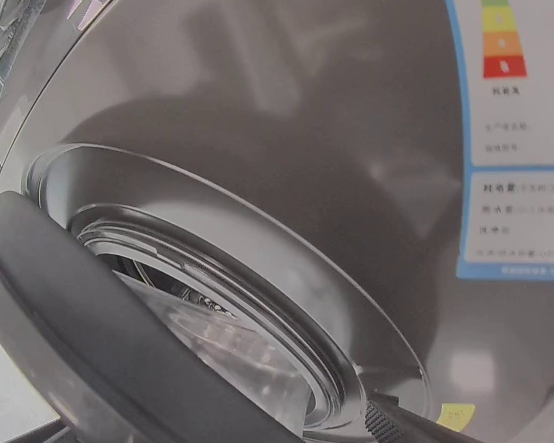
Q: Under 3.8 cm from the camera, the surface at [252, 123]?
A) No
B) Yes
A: A
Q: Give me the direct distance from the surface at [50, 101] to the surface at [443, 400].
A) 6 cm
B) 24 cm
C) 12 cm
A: B
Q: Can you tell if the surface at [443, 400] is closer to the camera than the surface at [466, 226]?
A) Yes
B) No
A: B
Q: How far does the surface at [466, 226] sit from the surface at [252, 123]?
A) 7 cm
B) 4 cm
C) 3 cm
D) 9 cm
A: A
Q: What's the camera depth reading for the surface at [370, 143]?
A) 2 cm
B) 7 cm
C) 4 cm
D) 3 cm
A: B
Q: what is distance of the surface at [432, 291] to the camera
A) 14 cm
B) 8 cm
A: B
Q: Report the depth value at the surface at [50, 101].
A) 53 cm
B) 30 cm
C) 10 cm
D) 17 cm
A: C
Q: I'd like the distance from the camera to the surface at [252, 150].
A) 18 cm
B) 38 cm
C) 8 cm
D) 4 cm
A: C
